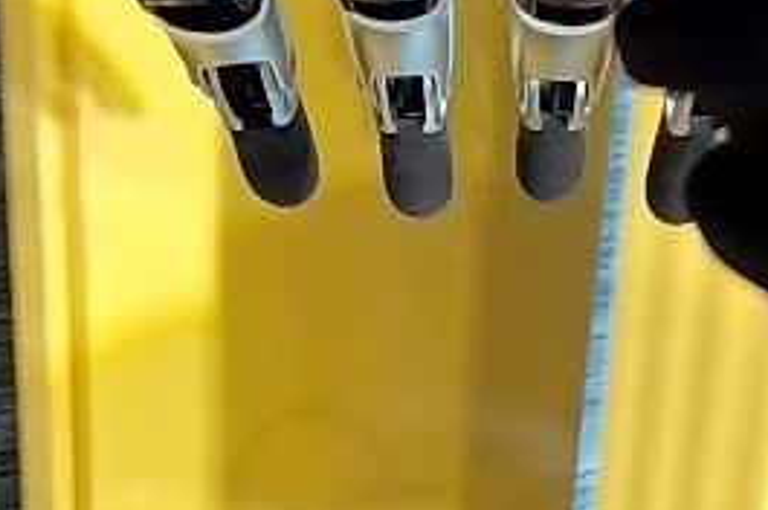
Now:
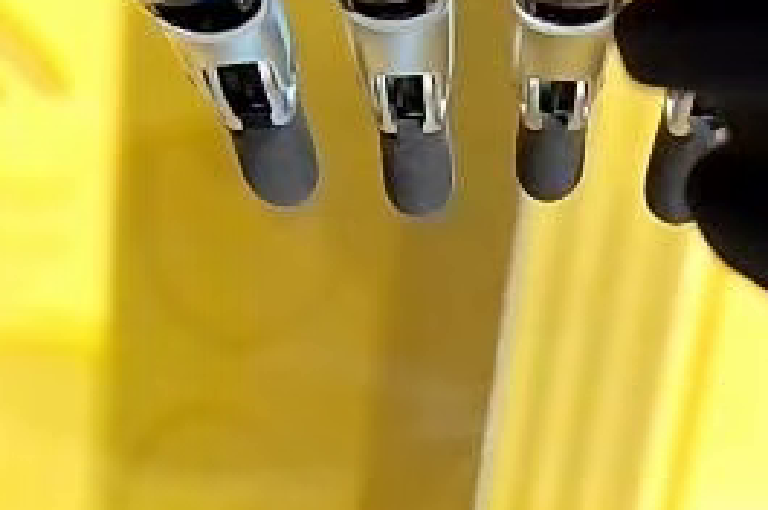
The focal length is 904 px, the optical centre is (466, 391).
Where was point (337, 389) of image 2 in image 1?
[430, 440]
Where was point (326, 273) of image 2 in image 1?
[413, 331]
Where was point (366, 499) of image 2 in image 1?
out of view
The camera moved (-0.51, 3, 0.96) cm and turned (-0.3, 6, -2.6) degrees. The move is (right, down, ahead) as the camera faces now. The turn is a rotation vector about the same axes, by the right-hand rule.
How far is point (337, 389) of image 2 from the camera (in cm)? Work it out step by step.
In image 1: (430, 440)
Lens distortion: small
Corrected for the turn = (430, 440) rotated by (0.3, -6, 2.6) degrees = (332, 432)
Parallax in y = 432 - 389 = 43 px
Pixels from centre = 432 - 391 = 41 px
Depth = (focal length * move down - pixels from centre * move ahead) / parallax = (904 * 3 - 41 * 0.96) / 43 = (2712 - 39.36) / 43 = 2672.64 / 43 = 62.2 cm
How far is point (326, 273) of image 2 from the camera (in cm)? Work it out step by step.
In image 1: (413, 331)
Lens distortion: small
Corrected for the turn = (413, 331) rotated by (0.3, -6, 2.6) degrees = (320, 321)
Parallax in y = 321 - 273 = 48 px
Pixels from centre = 321 - 391 = -70 px
Depth = (focal length * move down - pixels from centre * move ahead) / parallax = (904 * 3 - (-70) * 0.96) / 48 = (2712 - (-67.2)) / 48 = 2779.2 / 48 = 57.9 cm
